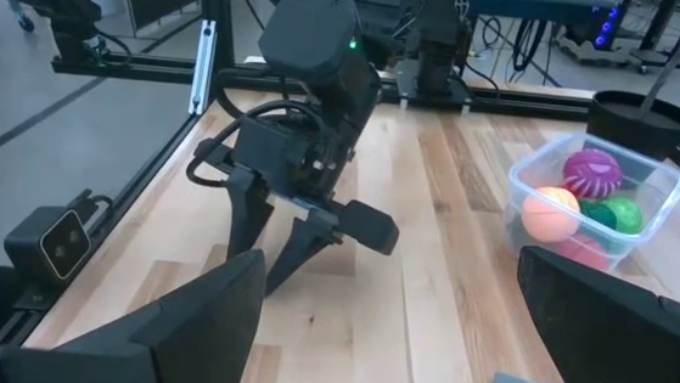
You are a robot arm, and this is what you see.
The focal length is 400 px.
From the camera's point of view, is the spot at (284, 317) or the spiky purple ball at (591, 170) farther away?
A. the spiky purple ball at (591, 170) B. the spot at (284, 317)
A. the spiky purple ball at (591, 170)
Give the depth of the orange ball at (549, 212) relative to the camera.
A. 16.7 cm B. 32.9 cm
B. 32.9 cm
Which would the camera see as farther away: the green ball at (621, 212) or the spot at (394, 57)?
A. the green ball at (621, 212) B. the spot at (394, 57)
A. the green ball at (621, 212)
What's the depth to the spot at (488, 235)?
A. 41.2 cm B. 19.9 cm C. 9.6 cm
A. 41.2 cm
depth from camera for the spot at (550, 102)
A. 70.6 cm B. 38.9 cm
A. 70.6 cm
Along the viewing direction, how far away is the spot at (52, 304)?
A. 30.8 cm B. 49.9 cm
A. 30.8 cm
